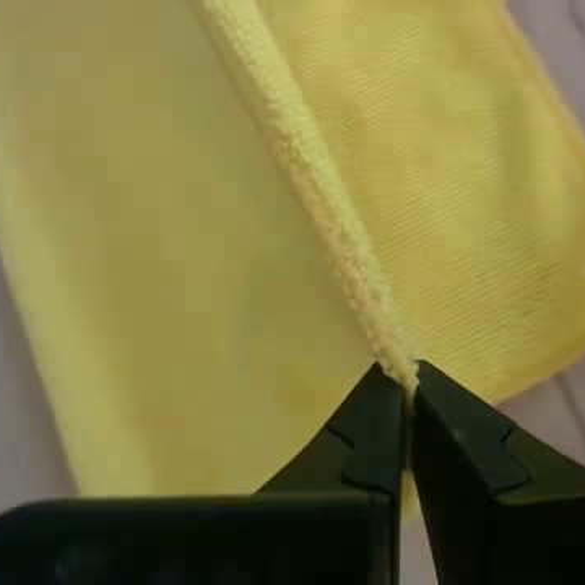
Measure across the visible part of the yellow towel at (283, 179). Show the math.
Real span ≈ 21.5 cm
Edges: (6, 272), (554, 89)
Apparent span = √((554 − 6)² + (272 − 89)²) = 578 px
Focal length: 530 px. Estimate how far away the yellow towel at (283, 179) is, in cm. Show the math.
Distance from the camera = focal length × real span / apparent span = 530 × 21.5 / 578 = 19.7 cm
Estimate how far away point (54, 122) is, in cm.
20.8
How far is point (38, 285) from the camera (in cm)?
20.2
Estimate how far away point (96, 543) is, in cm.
3.5
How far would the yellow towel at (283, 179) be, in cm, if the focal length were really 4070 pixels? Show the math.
Distance from the camera = focal length × real span / apparent span = 4070 × 21.5 / 578 = 151.4 cm
